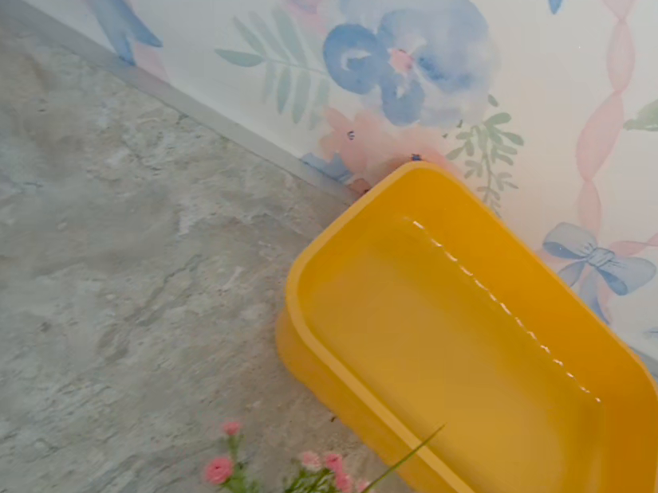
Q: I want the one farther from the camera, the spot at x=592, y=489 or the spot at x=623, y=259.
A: The spot at x=623, y=259.
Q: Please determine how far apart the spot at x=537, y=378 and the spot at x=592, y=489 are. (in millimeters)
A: I get 109 mm.
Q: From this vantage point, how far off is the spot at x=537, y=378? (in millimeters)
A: Somewhere near 515 mm.
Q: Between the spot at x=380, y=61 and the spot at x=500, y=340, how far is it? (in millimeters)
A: The distance is about 279 mm.
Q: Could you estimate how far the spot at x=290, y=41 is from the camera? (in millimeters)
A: Estimated at 494 mm.
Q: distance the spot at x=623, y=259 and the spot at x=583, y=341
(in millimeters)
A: About 114 mm apart.
